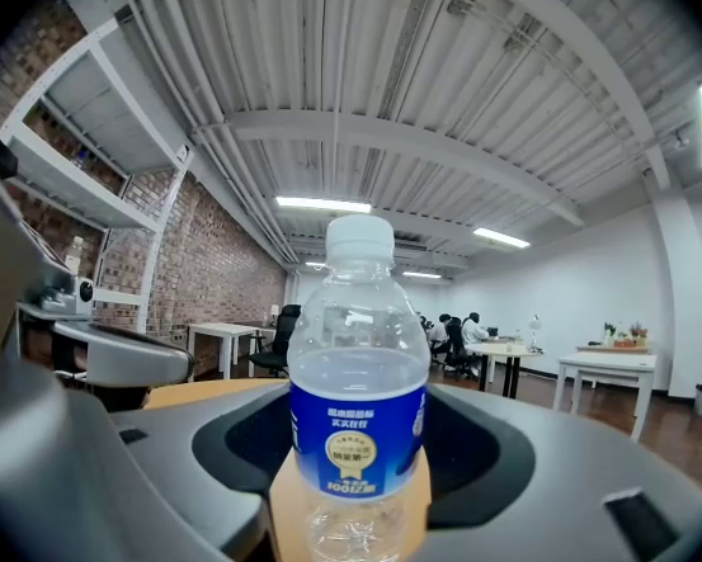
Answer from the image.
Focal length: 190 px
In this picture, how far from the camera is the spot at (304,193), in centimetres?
272.9 centimetres
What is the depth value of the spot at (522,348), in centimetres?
144.3 centimetres
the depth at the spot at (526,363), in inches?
93.7 inches
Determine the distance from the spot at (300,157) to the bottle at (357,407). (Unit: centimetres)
253.8 centimetres
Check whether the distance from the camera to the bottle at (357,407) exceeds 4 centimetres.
yes
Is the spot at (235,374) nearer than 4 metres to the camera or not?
yes
